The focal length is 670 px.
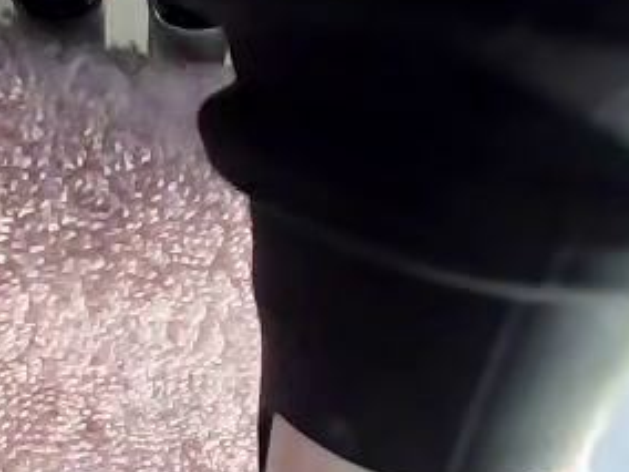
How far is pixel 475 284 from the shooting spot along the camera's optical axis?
0.171ft

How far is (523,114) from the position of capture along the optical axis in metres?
0.05

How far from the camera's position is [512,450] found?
6.6 cm

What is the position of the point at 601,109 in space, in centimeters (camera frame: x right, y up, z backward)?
(2.0, 0.9, -5.2)

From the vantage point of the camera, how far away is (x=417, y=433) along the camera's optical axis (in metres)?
0.06

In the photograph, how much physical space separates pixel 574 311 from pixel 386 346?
0.58 inches

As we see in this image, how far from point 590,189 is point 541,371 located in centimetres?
1.7

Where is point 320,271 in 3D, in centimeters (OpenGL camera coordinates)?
(0.0, -0.3, -6.0)

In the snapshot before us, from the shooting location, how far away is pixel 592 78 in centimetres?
5.1

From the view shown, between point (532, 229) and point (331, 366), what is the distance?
0.02 meters

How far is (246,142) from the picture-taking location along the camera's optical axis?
64mm

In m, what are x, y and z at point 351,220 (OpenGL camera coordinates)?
(0.003, 0.001, -0.056)

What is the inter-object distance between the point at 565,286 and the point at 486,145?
0.039 ft

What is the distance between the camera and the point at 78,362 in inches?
4.51

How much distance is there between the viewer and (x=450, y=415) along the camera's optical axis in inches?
2.41

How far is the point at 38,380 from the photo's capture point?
112 millimetres
